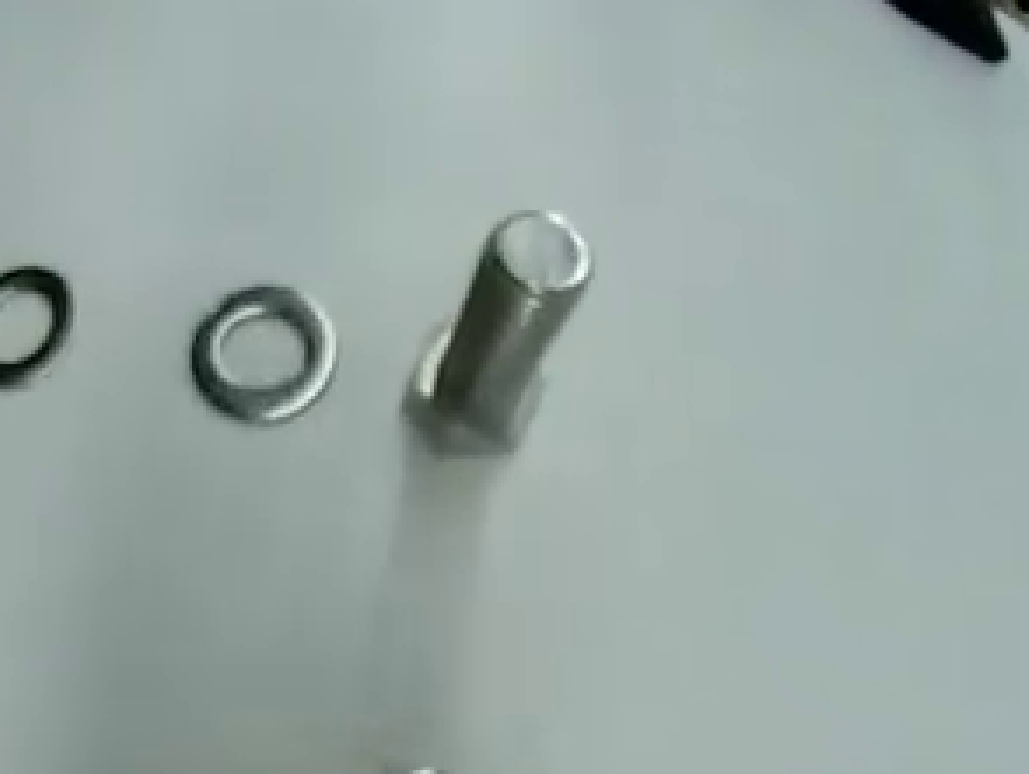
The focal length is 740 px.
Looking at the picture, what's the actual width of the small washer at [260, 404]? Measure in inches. 1.3 inches
